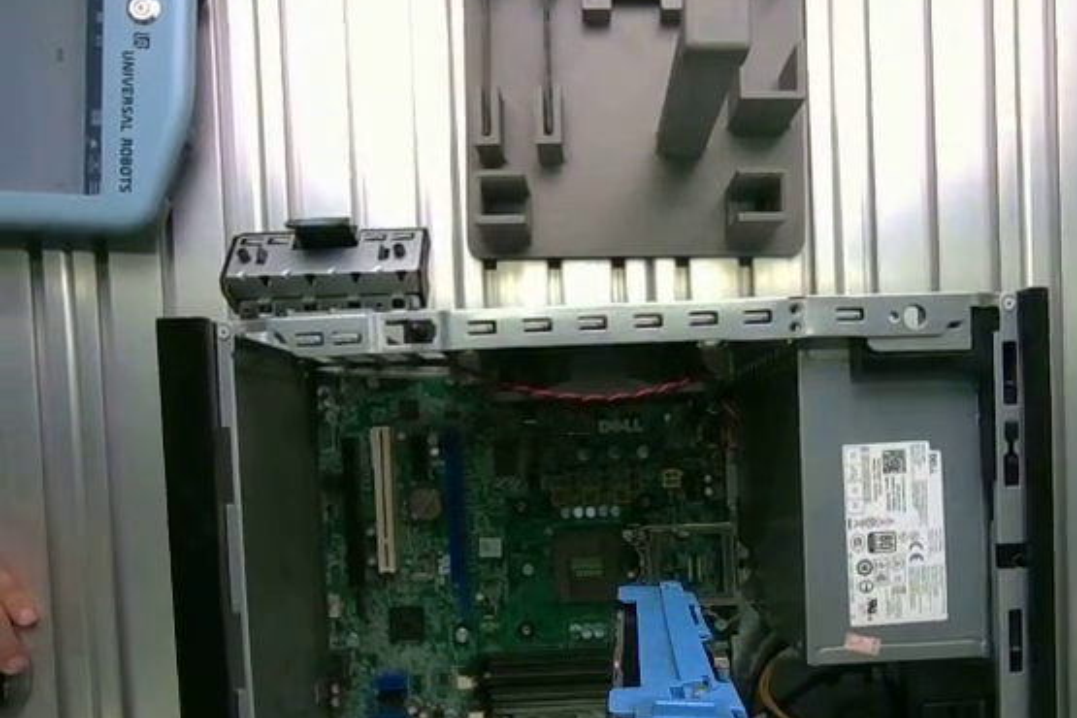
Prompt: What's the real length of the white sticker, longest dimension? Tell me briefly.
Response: About 3.0 inches, I think.

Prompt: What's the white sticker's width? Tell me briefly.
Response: Around 1.7 inches across.

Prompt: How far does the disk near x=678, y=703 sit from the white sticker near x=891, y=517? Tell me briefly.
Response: Straight line: 8.6 inches.

